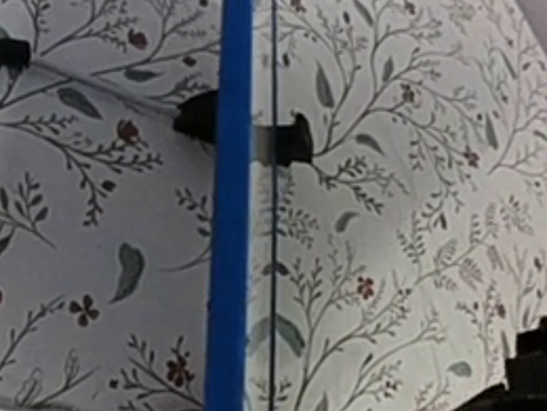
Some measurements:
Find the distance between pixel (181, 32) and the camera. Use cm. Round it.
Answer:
37 cm.
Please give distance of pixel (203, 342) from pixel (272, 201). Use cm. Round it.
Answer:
9 cm.
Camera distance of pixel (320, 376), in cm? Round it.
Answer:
35 cm.
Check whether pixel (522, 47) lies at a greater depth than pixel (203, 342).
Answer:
Yep.
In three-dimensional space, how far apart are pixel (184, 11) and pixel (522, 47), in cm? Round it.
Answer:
43 cm.
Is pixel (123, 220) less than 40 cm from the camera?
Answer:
Yep.
